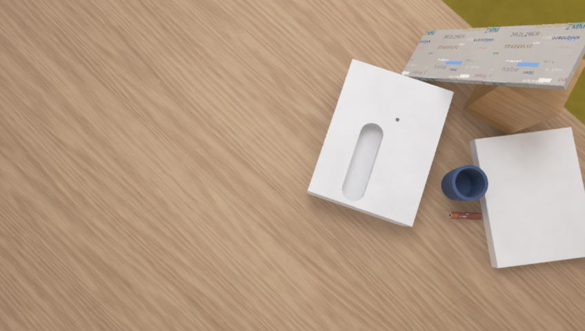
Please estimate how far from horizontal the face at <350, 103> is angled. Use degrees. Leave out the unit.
0
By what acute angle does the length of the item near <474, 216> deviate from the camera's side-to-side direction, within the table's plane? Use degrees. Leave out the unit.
2
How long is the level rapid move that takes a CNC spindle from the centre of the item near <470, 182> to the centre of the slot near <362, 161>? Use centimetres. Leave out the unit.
15
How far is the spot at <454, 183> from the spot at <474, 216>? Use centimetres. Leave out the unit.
7
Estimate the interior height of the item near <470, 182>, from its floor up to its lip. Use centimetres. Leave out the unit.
4
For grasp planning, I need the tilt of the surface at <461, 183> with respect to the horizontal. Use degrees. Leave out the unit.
0
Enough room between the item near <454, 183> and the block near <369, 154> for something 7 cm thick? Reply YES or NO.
NO
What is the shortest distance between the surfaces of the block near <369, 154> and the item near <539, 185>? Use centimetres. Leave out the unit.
6
